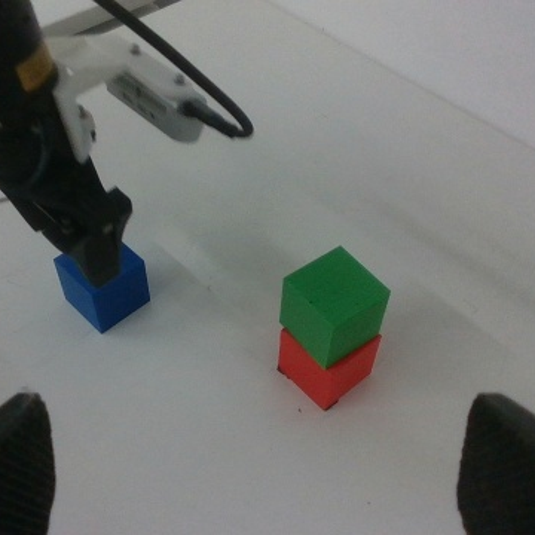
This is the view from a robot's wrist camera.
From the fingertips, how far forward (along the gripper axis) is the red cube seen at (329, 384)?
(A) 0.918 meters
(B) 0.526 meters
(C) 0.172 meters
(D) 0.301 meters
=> (D) 0.301 meters
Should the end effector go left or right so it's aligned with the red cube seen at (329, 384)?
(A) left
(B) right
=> (B) right
